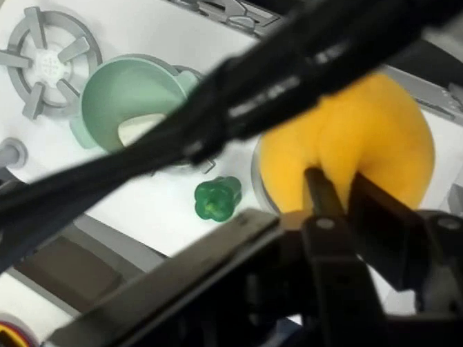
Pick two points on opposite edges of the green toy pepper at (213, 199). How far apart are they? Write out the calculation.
True size ≈ 5.0 cm
Edge pixels: (194, 199), (240, 199)
Size in pixels = 240 - 194 = 46 px
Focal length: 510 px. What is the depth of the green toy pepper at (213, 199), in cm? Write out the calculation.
Distance from the camera = focal length × true size / size in pixels = 510 × 5.0 / 46 = 55.4 cm
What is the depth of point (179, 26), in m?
0.564
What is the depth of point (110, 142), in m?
0.549
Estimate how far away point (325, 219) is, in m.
0.129
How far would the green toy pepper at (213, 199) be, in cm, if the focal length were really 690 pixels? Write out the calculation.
Distance from the camera = focal length × true size / size in pixels = 690 × 5.0 / 46 = 75.0 cm
